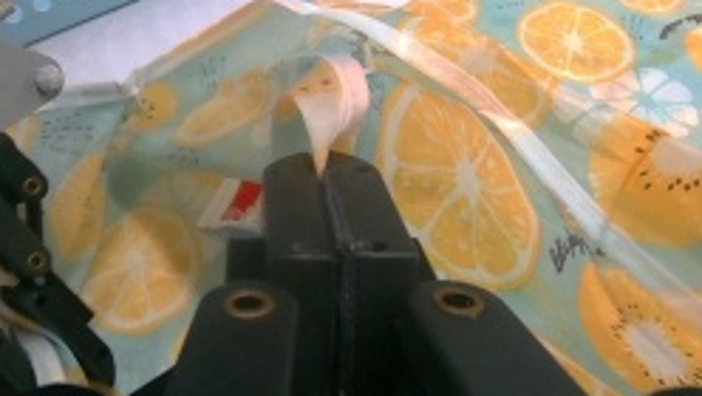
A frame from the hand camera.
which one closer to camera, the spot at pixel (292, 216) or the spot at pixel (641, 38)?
the spot at pixel (292, 216)
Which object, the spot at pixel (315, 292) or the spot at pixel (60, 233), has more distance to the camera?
the spot at pixel (60, 233)
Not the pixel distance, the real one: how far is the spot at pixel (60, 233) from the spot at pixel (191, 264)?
1.9 inches
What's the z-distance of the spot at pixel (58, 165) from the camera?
7.9 inches
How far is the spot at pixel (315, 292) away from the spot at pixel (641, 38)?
10.9 inches
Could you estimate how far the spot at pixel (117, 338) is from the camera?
8.0 inches
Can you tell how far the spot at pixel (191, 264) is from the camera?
8.6 inches
